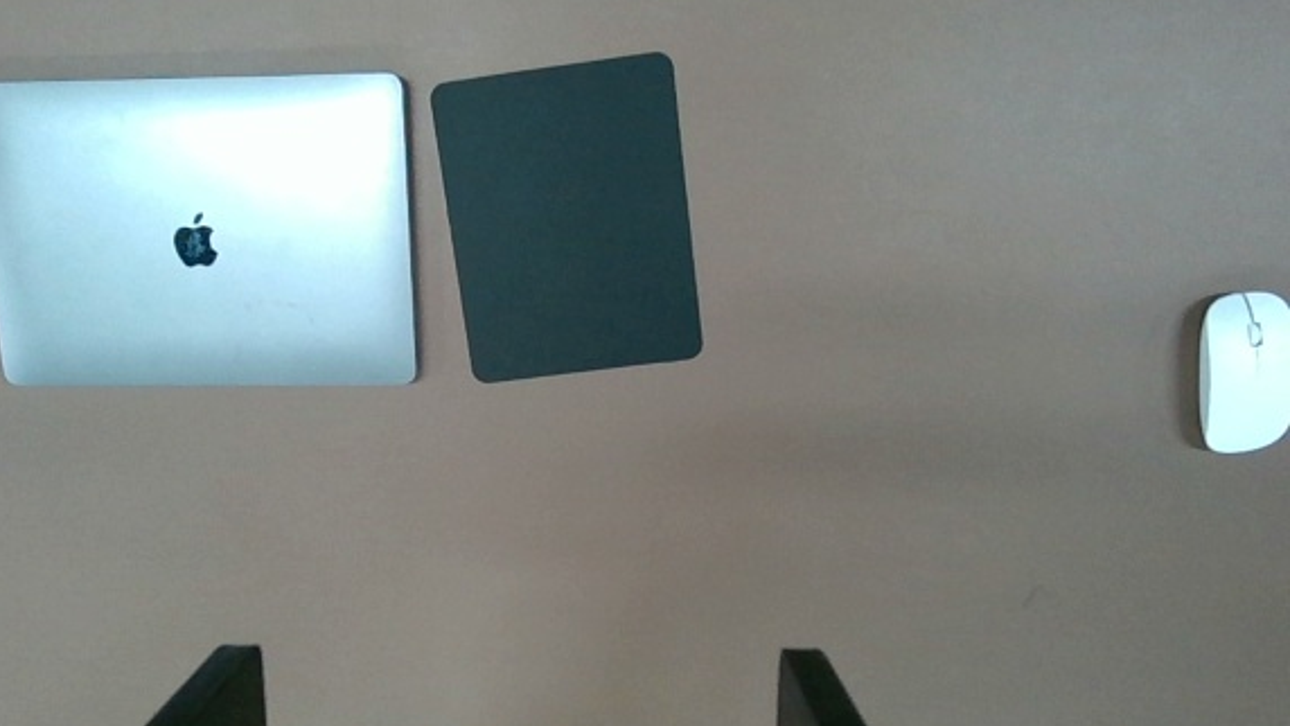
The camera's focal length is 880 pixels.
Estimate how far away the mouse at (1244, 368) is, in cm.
61.3
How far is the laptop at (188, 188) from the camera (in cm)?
61.1
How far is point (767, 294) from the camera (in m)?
0.60
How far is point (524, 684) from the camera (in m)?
0.67
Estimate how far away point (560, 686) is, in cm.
66.5
